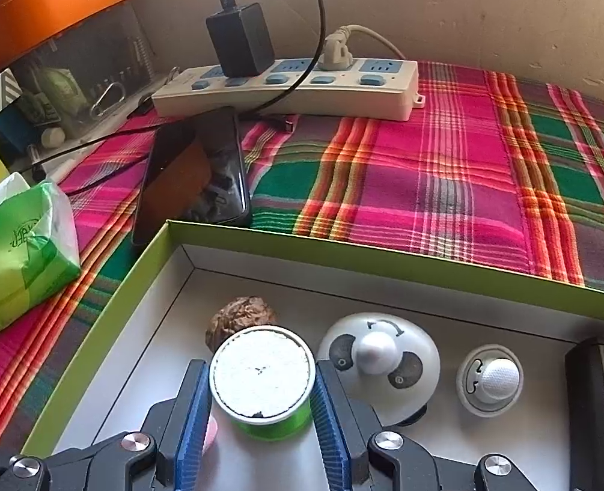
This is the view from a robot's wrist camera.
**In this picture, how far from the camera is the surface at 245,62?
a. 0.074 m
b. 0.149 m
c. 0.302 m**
c.

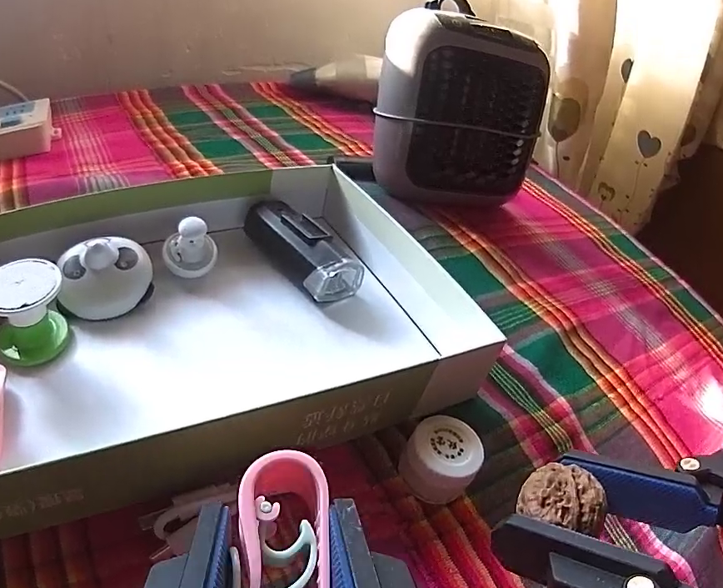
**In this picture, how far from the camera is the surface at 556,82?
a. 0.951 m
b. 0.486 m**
b.

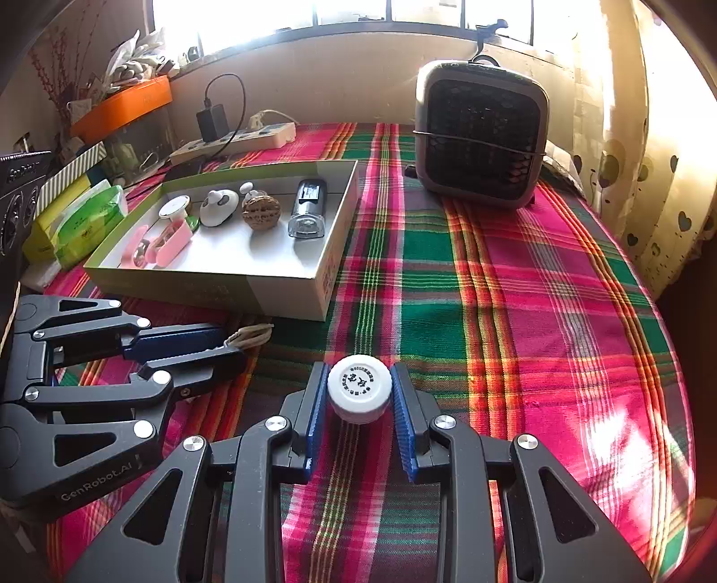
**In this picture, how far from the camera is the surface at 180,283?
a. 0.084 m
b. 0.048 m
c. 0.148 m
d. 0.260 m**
c.

